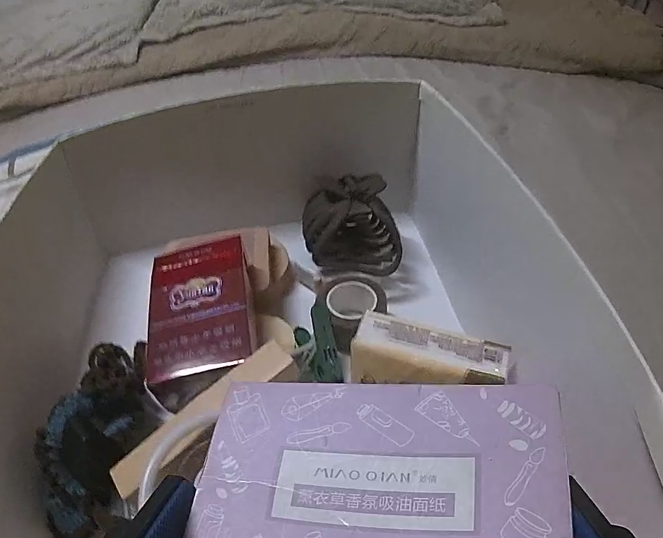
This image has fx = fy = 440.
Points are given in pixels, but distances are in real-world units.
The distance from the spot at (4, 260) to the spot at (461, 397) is 23.0 centimetres.
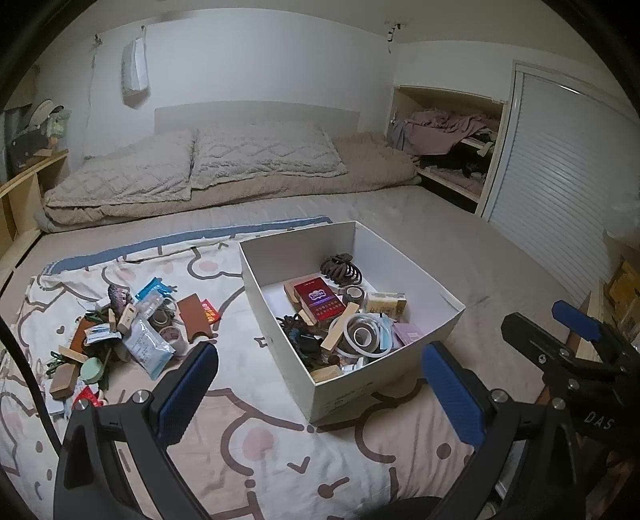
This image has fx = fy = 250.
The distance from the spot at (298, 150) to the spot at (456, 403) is 113.0 centimetres.
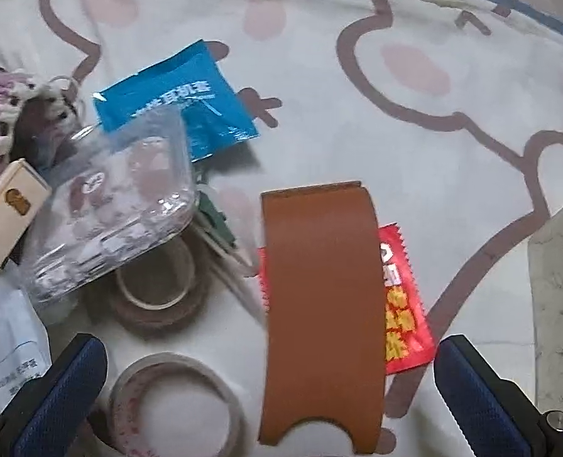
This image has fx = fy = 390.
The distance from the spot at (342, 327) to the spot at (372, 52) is 18.0 centimetres.
